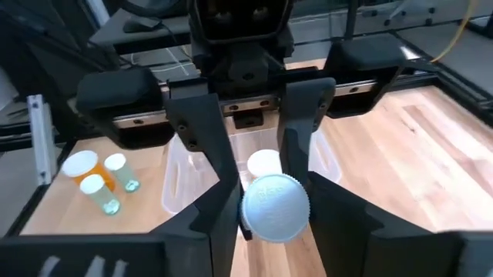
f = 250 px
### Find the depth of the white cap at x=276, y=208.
Roughly 8.9 centimetres

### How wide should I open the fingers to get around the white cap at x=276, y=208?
Roughly 2.5 centimetres

